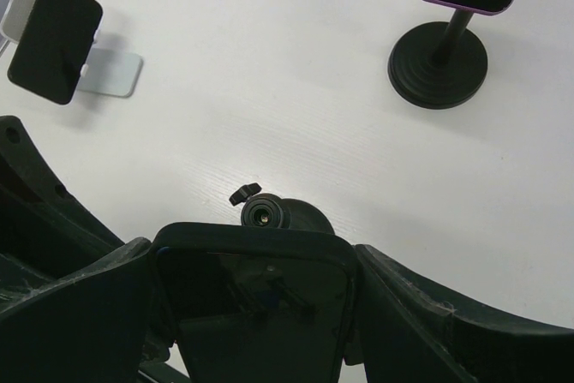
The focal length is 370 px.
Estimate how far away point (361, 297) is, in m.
0.123
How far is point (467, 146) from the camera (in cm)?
42.8
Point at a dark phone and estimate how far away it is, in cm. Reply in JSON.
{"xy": [63, 20], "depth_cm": 44.6}
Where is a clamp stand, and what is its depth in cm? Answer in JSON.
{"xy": [437, 62], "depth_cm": 43.5}
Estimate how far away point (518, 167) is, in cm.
41.4
